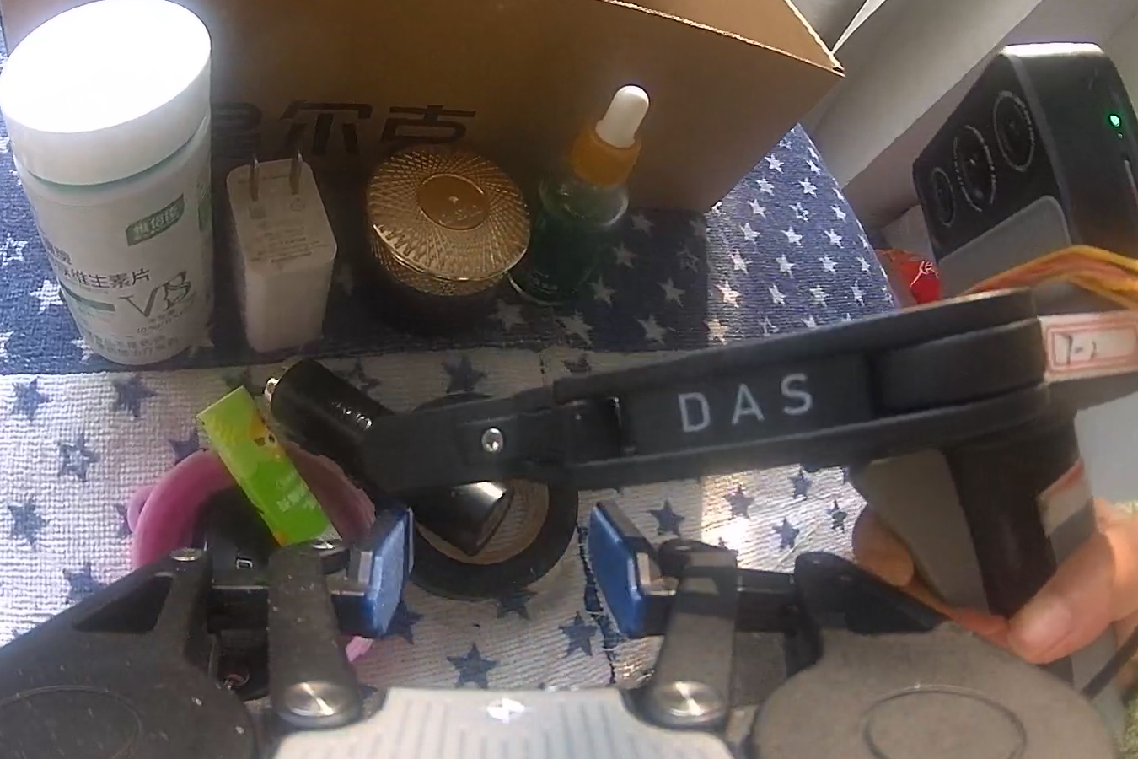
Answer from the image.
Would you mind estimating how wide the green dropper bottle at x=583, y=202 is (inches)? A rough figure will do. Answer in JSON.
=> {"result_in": 1}
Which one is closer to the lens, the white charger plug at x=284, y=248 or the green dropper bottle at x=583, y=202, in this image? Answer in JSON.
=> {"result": "white charger plug"}
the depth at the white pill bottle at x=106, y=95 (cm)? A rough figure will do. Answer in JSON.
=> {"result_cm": 11}
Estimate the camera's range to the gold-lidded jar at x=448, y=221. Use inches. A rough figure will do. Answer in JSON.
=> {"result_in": 8}
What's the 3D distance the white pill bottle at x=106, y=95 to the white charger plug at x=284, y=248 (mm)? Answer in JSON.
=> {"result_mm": 80}
